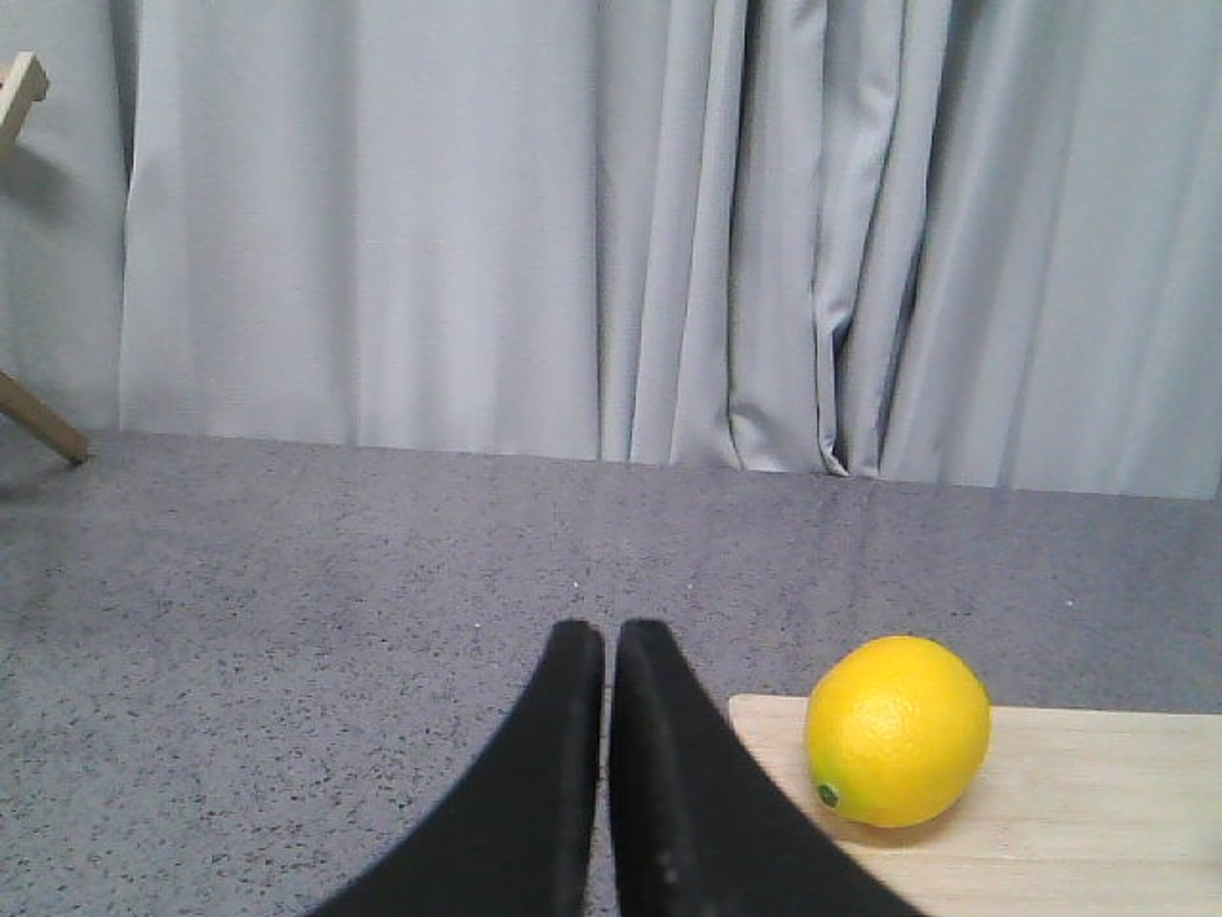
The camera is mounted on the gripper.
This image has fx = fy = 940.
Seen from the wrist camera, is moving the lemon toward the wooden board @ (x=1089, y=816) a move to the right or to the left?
right
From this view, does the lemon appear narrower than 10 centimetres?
Yes.
